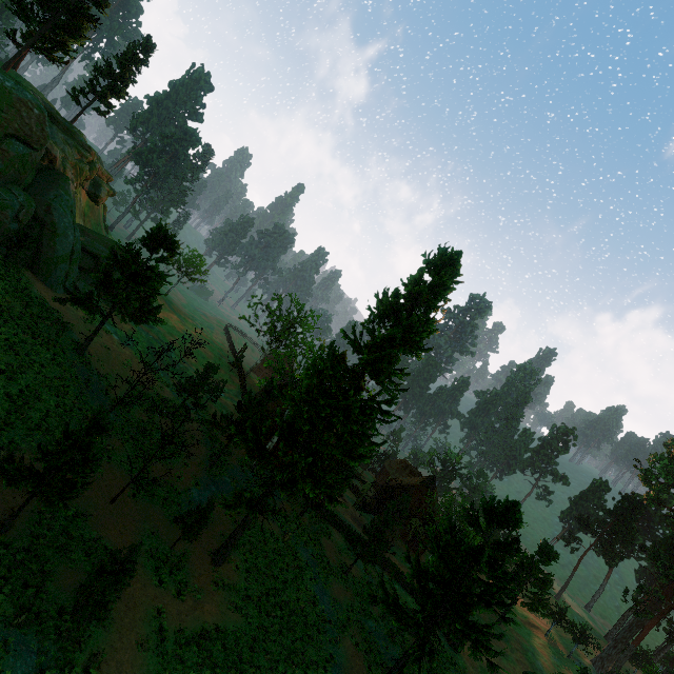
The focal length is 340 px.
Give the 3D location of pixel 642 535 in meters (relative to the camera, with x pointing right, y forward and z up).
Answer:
(62.36, 68.69, -40.46)

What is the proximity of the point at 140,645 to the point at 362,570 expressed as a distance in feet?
68.6

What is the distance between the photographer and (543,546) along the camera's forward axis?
40594mm

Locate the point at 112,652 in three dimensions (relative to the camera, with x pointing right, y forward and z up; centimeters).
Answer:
(-916, 1373, -1285)

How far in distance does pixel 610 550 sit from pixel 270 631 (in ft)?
240

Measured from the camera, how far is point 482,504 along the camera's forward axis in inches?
857

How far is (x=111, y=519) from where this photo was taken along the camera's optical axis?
18469 mm

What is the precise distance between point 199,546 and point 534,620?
2254 inches

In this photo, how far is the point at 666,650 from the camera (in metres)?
57.8

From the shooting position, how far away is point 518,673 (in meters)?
33.8

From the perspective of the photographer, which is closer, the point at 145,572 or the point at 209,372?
the point at 145,572

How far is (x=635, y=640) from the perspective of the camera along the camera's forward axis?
42406 millimetres

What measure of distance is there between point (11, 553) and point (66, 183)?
31255 mm

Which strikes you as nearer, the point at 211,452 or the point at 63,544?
the point at 63,544

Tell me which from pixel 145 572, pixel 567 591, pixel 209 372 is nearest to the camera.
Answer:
pixel 145 572

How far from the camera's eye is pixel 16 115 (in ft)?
82.9

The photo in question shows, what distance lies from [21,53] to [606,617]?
12852 cm

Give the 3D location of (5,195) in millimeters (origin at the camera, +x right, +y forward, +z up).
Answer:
(-25108, 25547, 10738)

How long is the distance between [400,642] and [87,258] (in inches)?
1817

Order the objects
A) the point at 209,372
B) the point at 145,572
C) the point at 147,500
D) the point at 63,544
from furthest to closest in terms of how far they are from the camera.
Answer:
the point at 209,372
the point at 147,500
the point at 145,572
the point at 63,544

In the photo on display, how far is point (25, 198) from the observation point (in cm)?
2697

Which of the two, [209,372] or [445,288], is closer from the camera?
[445,288]

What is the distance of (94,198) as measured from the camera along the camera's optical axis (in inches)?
1734
